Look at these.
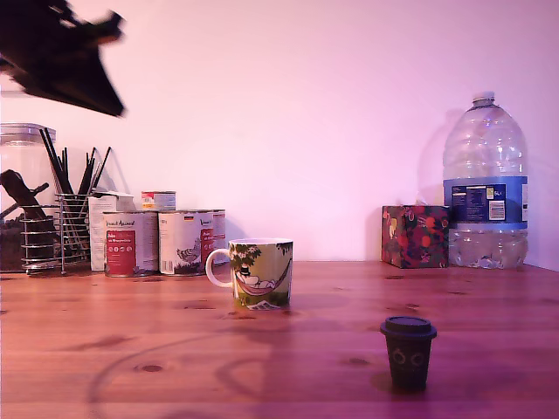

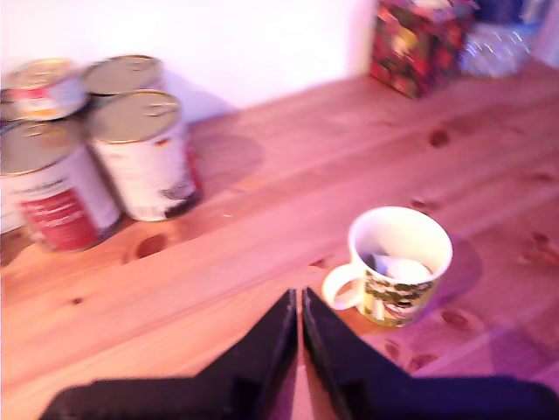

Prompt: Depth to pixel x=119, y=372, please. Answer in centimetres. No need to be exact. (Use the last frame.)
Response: about 34 cm

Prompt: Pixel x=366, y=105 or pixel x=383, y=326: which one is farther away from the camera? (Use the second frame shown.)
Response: pixel x=366, y=105

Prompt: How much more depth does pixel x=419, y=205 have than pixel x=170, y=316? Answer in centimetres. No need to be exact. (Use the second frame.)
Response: about 9 cm

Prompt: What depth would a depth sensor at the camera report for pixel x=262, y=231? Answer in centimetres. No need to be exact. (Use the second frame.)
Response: about 45 cm

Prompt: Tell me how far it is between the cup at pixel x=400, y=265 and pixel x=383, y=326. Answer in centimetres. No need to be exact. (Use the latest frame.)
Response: about 6 cm

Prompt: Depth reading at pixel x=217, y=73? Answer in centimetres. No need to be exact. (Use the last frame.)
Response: about 59 cm

